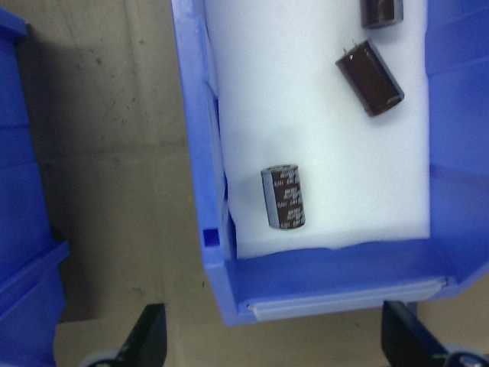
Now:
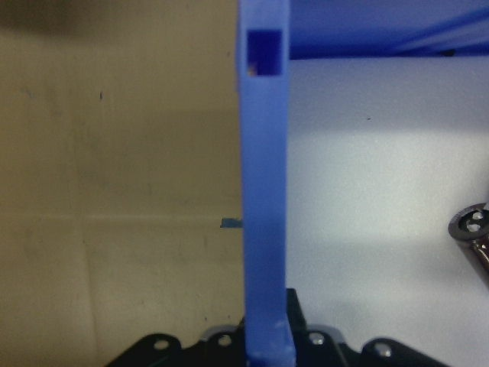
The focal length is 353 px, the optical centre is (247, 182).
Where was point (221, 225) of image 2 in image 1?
out of view
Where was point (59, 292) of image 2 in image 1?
out of view
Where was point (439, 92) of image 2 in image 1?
out of view
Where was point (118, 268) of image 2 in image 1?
out of view
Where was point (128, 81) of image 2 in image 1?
hidden
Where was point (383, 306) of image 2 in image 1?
out of view
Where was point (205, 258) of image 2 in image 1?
out of view
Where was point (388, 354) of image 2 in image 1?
on the gripper
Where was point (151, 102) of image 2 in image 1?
hidden
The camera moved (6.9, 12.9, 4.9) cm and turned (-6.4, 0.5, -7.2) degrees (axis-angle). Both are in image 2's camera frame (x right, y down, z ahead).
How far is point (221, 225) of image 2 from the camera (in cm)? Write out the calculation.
Match in image 1: out of view, so can't triangulate
Estimated depth ≈ 33.3 cm
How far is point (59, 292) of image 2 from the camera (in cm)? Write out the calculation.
Match in image 1: out of view, so can't triangulate
Estimated depth ≈ 35.2 cm
